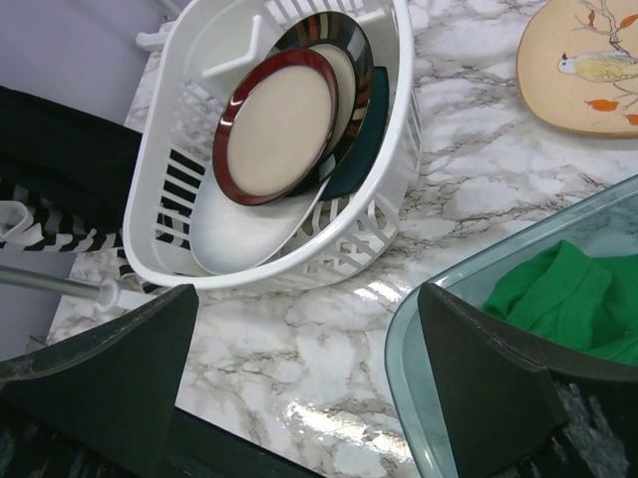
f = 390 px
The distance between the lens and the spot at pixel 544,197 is 40.2 cm.
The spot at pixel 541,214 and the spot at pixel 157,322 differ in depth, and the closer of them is the spot at pixel 157,322.
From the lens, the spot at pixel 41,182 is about 46.6 cm away.
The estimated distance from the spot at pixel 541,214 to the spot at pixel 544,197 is 1.8 cm.
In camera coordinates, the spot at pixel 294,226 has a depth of 44.6 cm.
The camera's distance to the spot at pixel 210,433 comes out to 50.3 cm.
